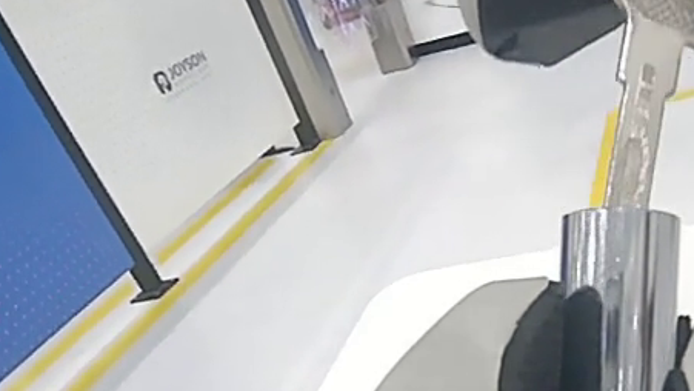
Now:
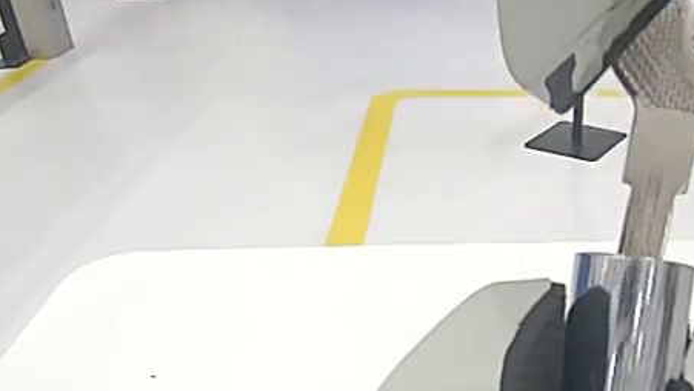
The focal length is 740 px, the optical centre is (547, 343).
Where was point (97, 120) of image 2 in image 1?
[377, 181]
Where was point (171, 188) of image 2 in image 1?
[442, 228]
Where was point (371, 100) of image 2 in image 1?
[606, 117]
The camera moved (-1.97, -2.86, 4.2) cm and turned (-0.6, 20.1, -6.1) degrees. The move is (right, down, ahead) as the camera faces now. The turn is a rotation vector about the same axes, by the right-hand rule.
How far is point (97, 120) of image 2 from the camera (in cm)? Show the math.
Match in image 1: (377, 181)
Lens distortion: too large to triangulate
Depth by eye ≈ 268.8 cm
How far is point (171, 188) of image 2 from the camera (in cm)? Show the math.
Match in image 1: (442, 228)
Lens distortion: small
Corrected for the turn = (442, 228) rotated by (0.6, -20.1, 6.1) degrees = (167, 179)
Disparity in y = 179 - 188 = -9 px, too small to triangulate
Depth by eye ≈ 220.8 cm
